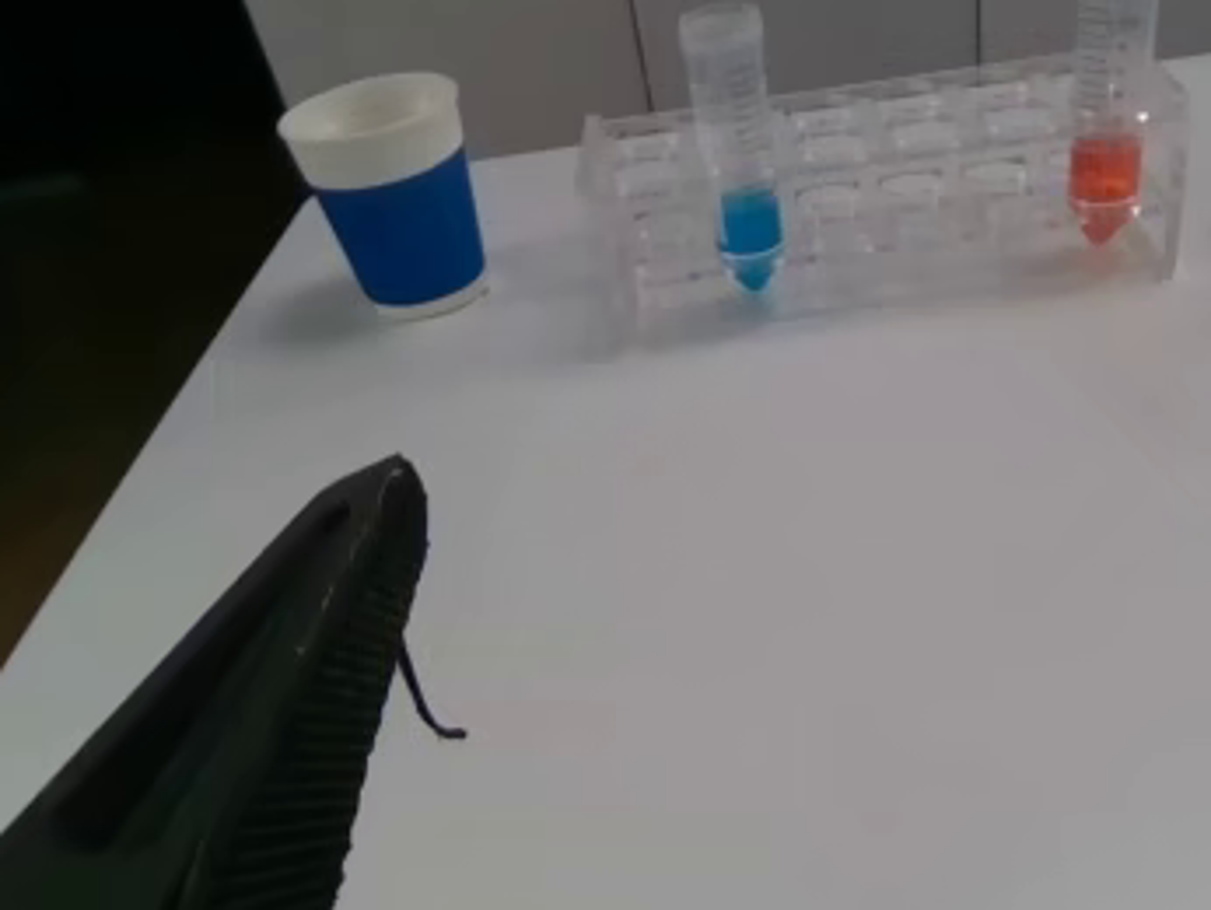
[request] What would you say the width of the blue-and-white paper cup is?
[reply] 6.5 centimetres
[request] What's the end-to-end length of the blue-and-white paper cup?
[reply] 10.5 centimetres
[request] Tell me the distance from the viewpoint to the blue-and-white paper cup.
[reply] 46.7 centimetres
